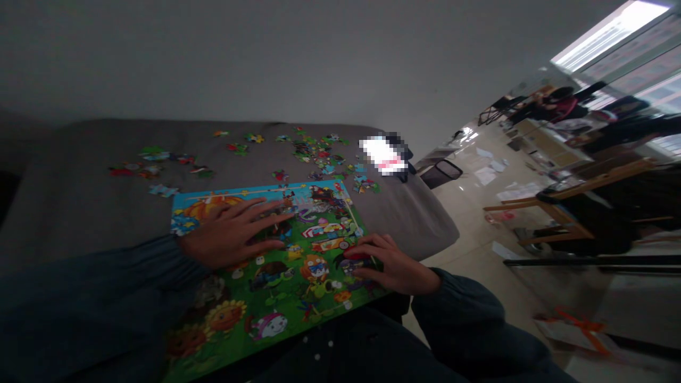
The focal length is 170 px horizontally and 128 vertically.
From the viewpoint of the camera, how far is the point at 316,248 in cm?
29.4

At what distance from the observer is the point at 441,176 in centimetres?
131.4

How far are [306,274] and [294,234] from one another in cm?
8.3

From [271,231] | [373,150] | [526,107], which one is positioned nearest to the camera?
[271,231]

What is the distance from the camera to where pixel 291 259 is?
27.4cm

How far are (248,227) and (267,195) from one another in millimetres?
108

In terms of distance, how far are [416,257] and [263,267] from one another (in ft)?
0.908

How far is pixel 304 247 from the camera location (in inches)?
11.39

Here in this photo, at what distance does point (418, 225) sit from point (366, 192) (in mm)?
152

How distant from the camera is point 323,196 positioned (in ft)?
1.192

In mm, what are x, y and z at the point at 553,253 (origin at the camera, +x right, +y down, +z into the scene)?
(1919, 751, 1574)

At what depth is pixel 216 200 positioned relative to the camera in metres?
0.293

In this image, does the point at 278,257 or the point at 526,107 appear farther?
the point at 526,107

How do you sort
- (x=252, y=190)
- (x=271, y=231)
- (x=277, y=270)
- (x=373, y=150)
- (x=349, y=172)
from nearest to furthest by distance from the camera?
(x=277, y=270) → (x=271, y=231) → (x=252, y=190) → (x=349, y=172) → (x=373, y=150)

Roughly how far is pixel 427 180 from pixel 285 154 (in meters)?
1.295

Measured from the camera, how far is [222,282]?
233mm

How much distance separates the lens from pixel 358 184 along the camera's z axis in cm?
40.8

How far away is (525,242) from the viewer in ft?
4.869

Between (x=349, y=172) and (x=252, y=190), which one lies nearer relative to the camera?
(x=252, y=190)

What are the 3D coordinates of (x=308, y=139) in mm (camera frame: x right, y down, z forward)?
(-97, -184, 445)

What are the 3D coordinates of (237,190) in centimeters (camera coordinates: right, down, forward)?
(-20.0, -0.4, 31.6)

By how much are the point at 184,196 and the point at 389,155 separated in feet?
1.587

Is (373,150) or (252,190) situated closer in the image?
(252,190)
